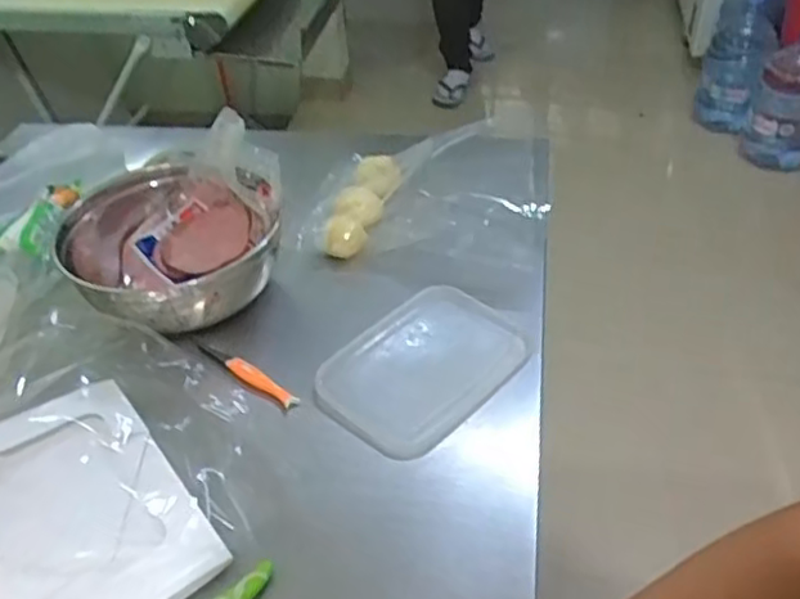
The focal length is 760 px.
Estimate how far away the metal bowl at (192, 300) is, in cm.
80.9
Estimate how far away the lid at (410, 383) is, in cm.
74.2
